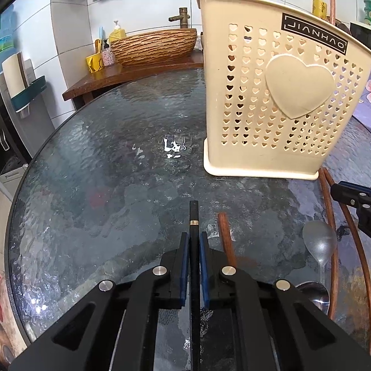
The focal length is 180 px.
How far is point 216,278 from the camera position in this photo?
0.07 meters

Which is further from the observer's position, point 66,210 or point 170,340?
point 66,210

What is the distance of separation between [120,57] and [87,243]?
72.7 centimetres

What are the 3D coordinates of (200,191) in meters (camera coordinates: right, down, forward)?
(0.014, 0.006, 0.160)

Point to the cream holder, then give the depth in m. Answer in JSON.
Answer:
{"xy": [278, 109], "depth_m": 0.106}

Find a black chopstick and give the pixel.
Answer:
(194, 217)

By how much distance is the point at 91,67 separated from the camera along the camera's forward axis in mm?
669

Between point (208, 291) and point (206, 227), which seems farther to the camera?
point (206, 227)

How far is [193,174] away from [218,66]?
0.351 ft

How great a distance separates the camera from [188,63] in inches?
20.57

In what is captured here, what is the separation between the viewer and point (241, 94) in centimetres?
10.3

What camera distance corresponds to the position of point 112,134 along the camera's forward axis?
240 millimetres

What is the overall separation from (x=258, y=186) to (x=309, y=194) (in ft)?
0.19

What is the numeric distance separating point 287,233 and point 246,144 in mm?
84

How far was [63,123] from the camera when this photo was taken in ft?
0.99

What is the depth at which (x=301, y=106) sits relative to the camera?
0.322 feet

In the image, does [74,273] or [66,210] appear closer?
[74,273]

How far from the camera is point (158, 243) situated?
5.15 inches

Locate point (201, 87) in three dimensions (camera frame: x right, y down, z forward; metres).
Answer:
(0.033, -0.215, 0.342)
